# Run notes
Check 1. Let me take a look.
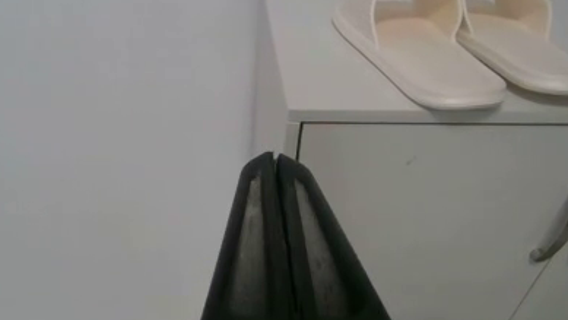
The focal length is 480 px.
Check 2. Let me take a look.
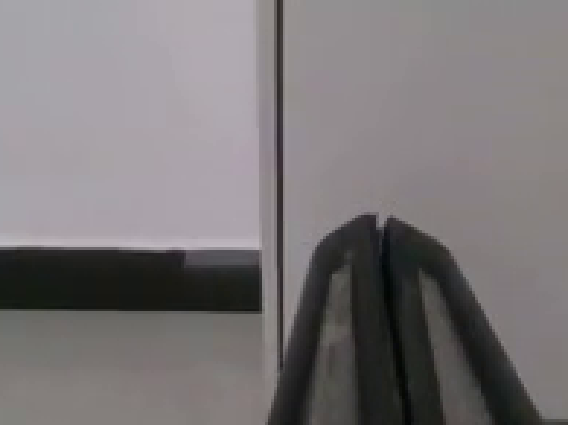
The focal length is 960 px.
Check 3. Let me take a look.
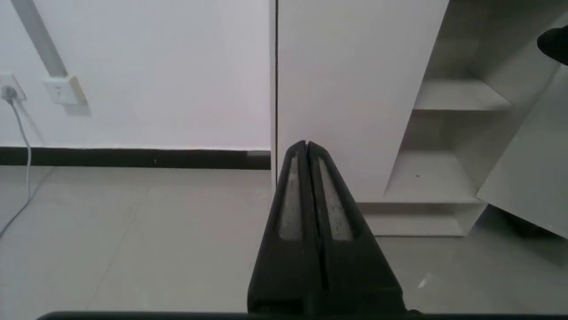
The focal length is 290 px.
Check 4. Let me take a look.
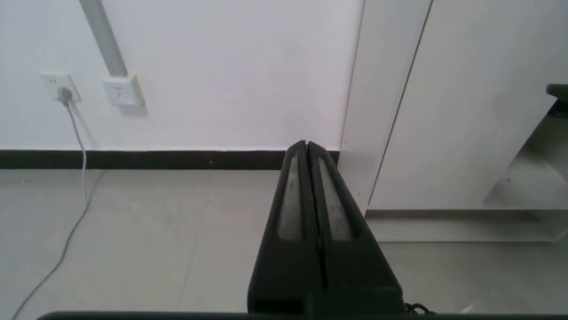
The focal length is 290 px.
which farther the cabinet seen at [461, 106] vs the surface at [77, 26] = the surface at [77, 26]
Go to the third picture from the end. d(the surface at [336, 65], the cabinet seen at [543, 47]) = 113 mm
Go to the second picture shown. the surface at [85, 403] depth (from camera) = 850 mm
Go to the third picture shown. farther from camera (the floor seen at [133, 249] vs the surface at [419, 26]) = the floor seen at [133, 249]
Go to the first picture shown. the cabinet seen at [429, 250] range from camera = 452 mm
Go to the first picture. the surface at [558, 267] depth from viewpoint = 491 mm
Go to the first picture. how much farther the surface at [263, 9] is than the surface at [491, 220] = 118 mm
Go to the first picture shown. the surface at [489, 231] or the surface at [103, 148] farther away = the surface at [103, 148]
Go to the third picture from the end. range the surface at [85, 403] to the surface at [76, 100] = 271 mm
